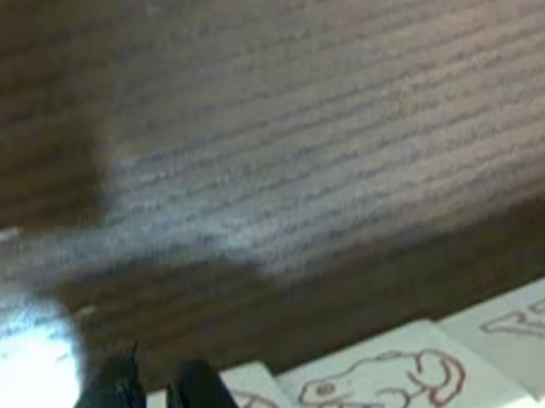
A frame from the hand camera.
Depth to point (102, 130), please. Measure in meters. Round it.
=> 0.11 meters
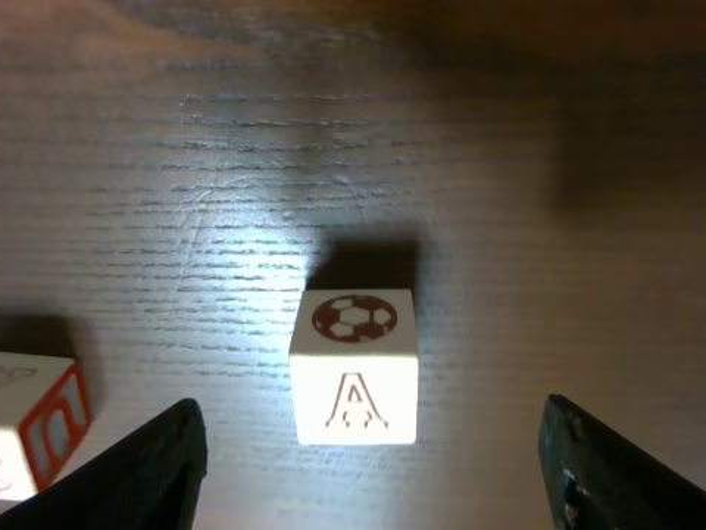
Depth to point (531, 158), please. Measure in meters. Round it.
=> 0.12 meters
